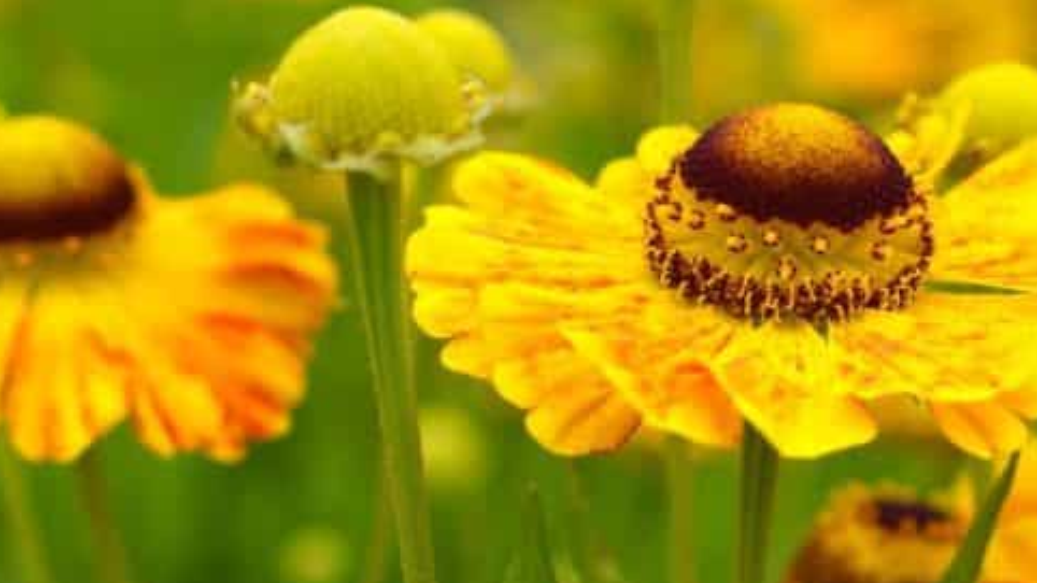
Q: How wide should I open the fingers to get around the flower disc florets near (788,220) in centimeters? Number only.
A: 2
